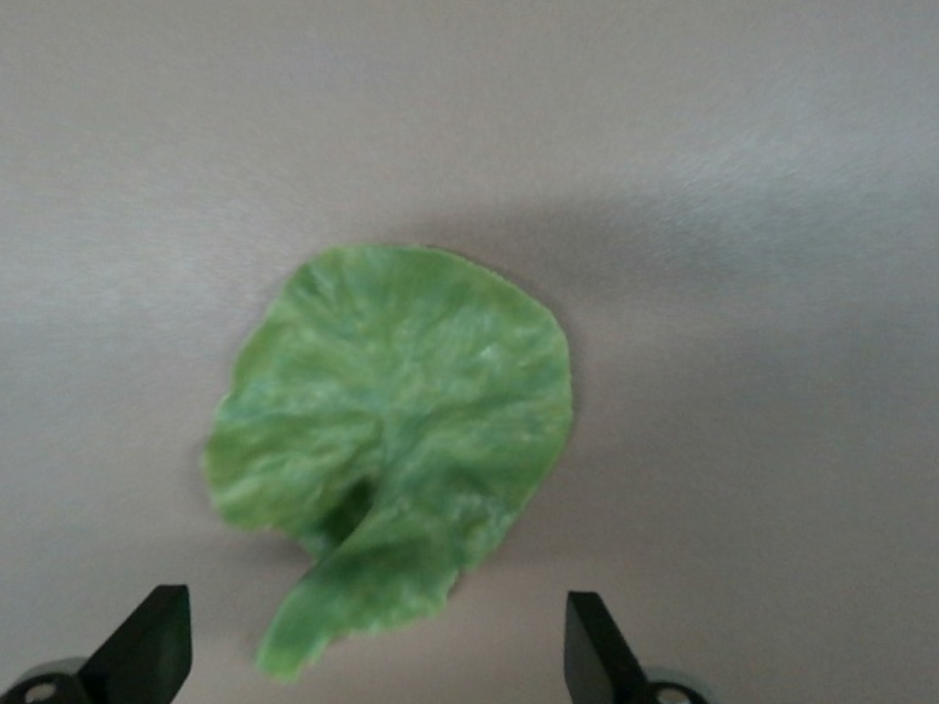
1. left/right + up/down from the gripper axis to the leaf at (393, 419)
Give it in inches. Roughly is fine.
Right 0 inches; up 2 inches.
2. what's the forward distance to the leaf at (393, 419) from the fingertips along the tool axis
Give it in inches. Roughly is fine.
Around 2 inches.
